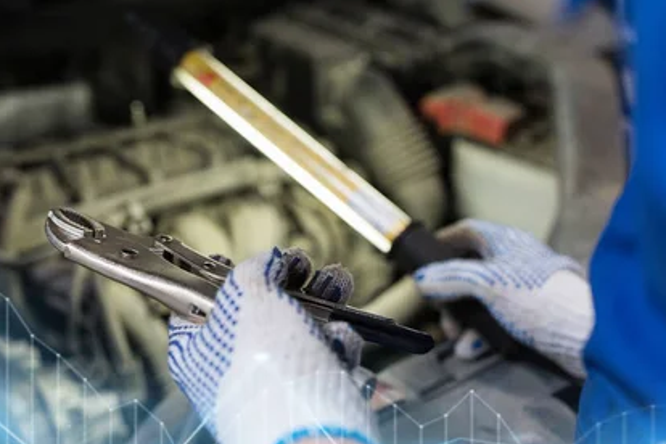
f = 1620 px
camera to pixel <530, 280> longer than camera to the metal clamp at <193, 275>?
yes

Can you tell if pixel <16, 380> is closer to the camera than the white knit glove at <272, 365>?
no

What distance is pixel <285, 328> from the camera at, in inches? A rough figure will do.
35 inches

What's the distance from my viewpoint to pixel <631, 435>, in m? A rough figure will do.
0.95 meters

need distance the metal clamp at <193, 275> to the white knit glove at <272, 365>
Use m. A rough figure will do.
0.09 meters

